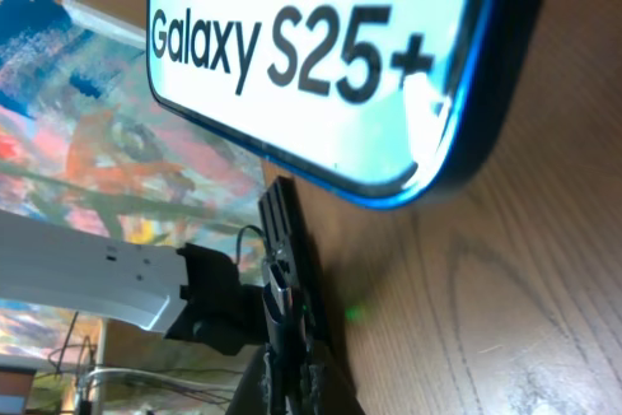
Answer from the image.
Query: Horizontal and vertical move so the jaws point at the phone?
Result: Right 0.7 centimeters / up 6.7 centimeters
